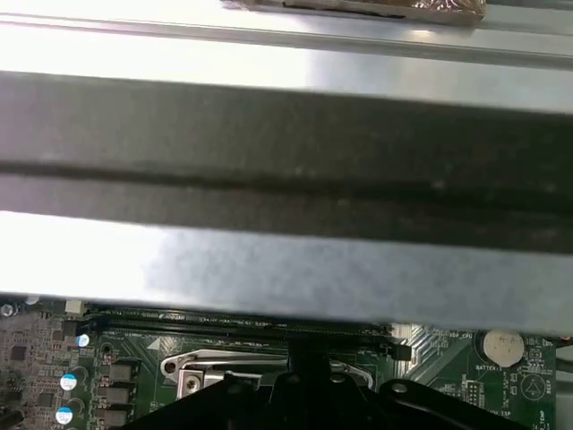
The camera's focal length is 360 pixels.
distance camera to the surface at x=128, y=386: 6.6 inches
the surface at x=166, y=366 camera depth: 6.8 inches
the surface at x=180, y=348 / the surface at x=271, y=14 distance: 7.7 inches
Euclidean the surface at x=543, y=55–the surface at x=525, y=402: 7.8 inches
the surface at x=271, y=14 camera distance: 8.4 inches
